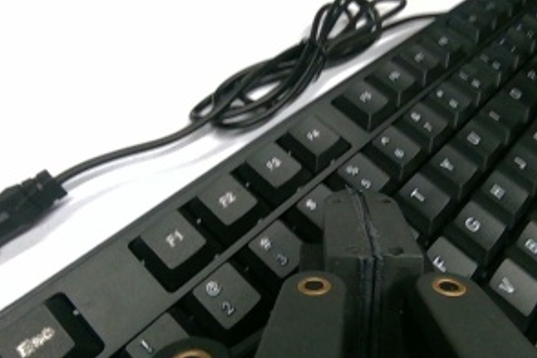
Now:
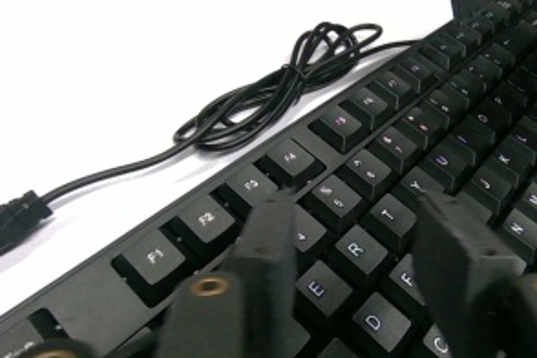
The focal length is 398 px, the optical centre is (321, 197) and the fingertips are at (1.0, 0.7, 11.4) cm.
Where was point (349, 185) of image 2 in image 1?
[377, 164]
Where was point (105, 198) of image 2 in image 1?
[120, 178]
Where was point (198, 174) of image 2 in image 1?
[216, 153]
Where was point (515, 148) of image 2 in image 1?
out of view
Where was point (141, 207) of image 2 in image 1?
[157, 187]
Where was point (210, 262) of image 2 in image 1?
[232, 245]
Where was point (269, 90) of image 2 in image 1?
[288, 65]
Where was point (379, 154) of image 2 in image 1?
[407, 131]
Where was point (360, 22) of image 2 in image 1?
out of view
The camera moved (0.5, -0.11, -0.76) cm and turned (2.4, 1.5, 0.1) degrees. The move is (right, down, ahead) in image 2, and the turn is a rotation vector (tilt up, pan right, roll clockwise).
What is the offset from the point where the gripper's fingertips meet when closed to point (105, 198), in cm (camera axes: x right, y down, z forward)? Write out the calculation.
Match in image 1: (120, 178)
Lens distortion: small
Without the rotation = (120, 178) rotated by (-2.4, -1.5, -0.1) degrees = (107, 195)
Shift in y = 195 - 198 = -3 px, too small to triangulate
Estimated depth ≈ 14.7 cm
Right of the camera = (x - centre x) · depth / focal length = (105 - 321) · 14.7 / 398 = -8.0 cm
Down from the camera = (y - centre y) · depth / focal length = (198 - 197) · 14.7 / 398 = 0.0 cm
From the fingertips = (right, down, depth) - fingertips = (-8.0, 0.0, 14.7) - (1.0, 0.7, 11.4) = (-9.0, -0.7, 3.3) cm
Between the fingers? no
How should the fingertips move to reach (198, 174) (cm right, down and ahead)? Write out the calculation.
Match in image 1: (216, 153)
Lens distortion: small
Without the rotation = (216, 153) rotated by (-2.4, -1.5, -0.1) degrees = (205, 170)
Shift in x = 205 - 198 = 7 px, too small to triangulate
Estimated depth ≈ 16.0 cm
Right of the camera = (x - centre x) · depth / focal length = (198 - 321) · 16.0 / 398 = -4.9 cm
Down from the camera = (y - centre y) · depth / focal length = (174 - 197) · 16.0 / 398 = -0.9 cm
From the fingertips = (right, down, depth) - fingertips = (-4.9, -0.9, 16.0) - (1.0, 0.7, 11.4) = (-5.9, -1.6, 4.6) cm
Between the fingers? no
